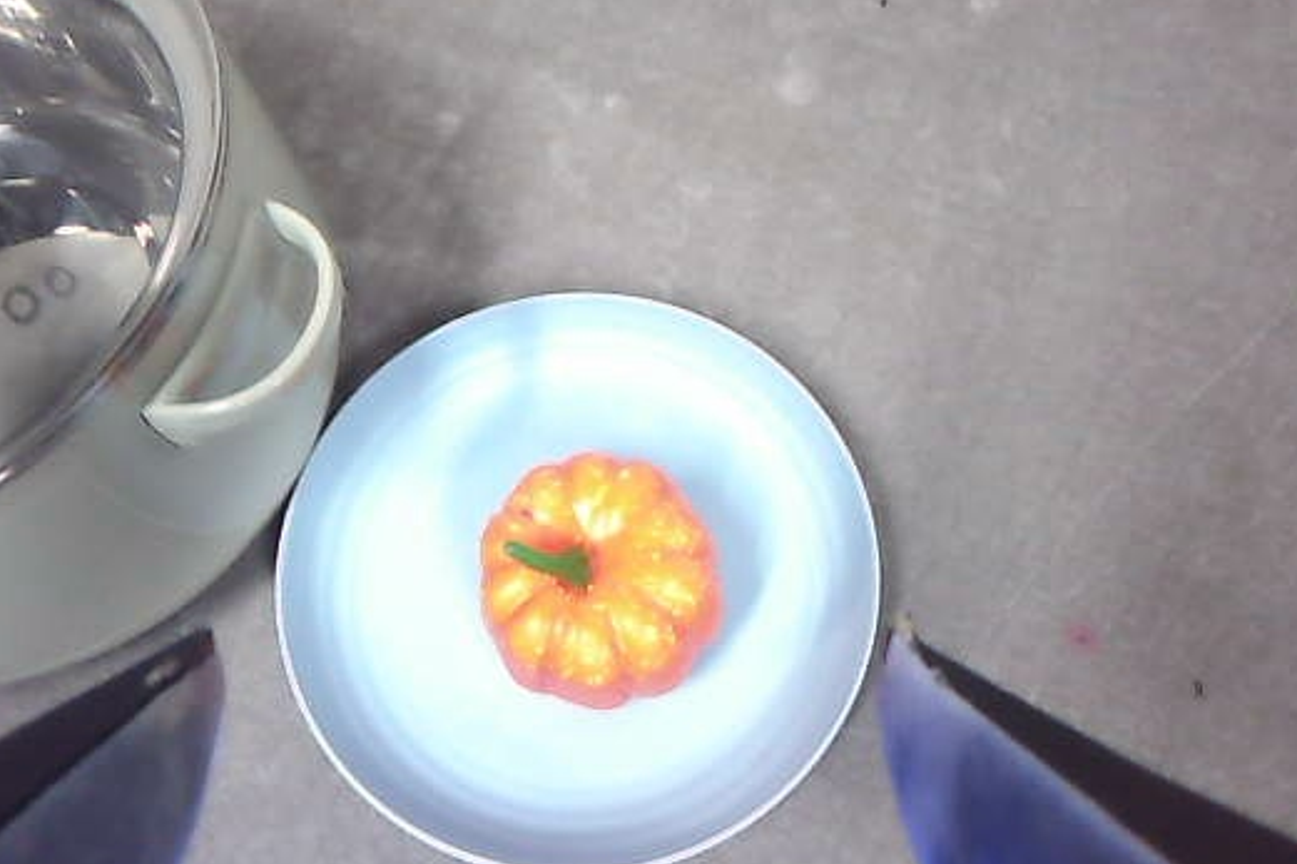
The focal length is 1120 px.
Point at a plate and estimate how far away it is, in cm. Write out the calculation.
Location: (514, 780)
Endpoints: (277, 586), (877, 586)
Apparent size = 877 - 277 = 600 px
Real size ≈ 19.9 cm
Distance from the camera = focal length × real size / apparent size = 1120 × 19.9 / 600 = 37.1 cm
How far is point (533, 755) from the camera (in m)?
0.372
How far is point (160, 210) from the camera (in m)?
0.429
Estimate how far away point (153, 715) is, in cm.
10.3
